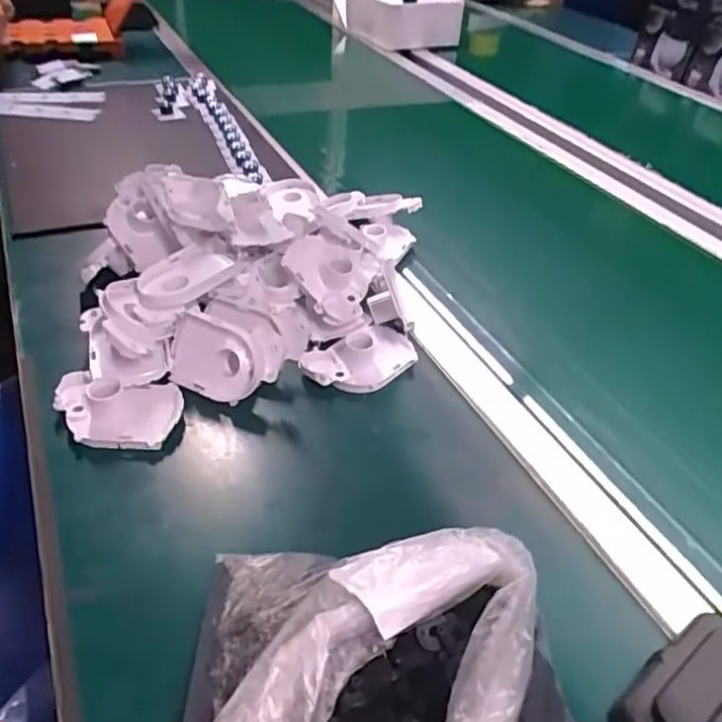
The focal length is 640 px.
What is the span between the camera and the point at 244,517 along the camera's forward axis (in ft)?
1.506

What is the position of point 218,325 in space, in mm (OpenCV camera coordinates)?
(-118, -29, 527)

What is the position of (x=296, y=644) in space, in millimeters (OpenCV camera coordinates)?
(-34, 147, 333)

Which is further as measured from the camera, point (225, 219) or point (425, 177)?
point (425, 177)

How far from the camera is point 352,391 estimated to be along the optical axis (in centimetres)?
56.0

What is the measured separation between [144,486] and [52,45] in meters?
0.921

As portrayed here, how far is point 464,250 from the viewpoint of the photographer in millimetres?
1310

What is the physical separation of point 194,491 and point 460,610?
21.9cm

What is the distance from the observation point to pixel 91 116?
0.965 m

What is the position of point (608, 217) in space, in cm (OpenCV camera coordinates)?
(48.3, -28.1, 124.8)

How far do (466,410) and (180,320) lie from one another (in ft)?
0.817

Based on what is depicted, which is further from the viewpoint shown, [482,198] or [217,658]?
[482,198]

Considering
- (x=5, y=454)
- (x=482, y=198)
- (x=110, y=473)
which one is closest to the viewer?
(x=110, y=473)

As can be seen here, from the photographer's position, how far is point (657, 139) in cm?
139.9

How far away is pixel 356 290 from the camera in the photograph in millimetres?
607

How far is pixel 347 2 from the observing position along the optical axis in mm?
1316

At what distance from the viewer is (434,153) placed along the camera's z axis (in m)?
1.189

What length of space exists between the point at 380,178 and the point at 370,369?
76.0cm

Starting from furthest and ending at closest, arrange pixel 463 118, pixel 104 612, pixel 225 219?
1. pixel 463 118
2. pixel 225 219
3. pixel 104 612

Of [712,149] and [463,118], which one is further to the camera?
[712,149]

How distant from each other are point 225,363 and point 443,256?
2.773 ft

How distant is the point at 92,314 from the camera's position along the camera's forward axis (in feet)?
1.859

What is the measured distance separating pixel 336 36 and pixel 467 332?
1.097m
